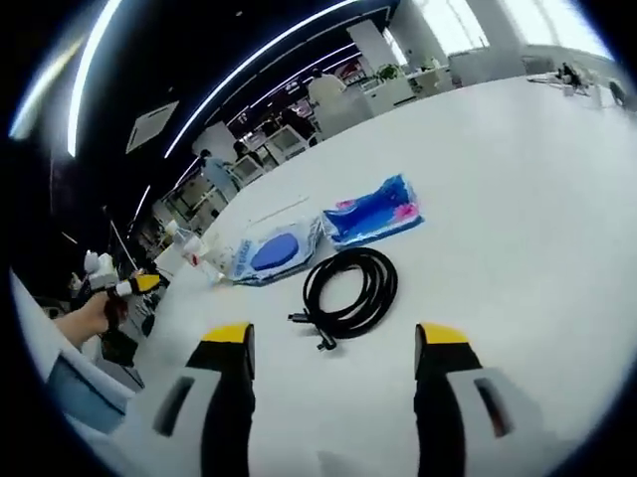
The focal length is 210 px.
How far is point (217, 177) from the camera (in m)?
3.41
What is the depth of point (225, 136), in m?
4.89
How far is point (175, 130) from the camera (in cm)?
347.6
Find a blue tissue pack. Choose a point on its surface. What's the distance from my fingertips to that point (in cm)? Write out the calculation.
Where the fingertips would meet: at (347, 318), depth: about 12.8 cm
Blue tissue pack: at (365, 219), depth: about 29.6 cm
Ahead = object depth - fingertip depth = 29.6 - 12.8 = 16.8 cm
Right of the fingertips: about 3.9 cm
Down from the fingertips: about -7.5 cm
Straight-line distance = sqrt(ahead^2 + right^2 + down^2) = sqrt(16.8^2 + 3.9^2 + (-7.5)^2) = 18.8 cm
